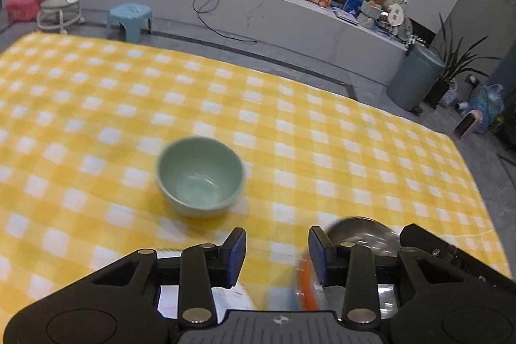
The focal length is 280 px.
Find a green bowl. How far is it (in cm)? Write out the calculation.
Pixel: (201, 178)
Opposite edges: (156, 177), (245, 177)
Size in pixels = 245 − 156 = 89 px
Physical size ≈ 9.0 cm
Depth = focal length × physical size ÷ size in pixels = 280 × 9.0 ÷ 89 = 28.3 cm
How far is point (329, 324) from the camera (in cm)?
5.6
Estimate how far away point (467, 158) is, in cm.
153.8
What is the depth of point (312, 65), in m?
1.511
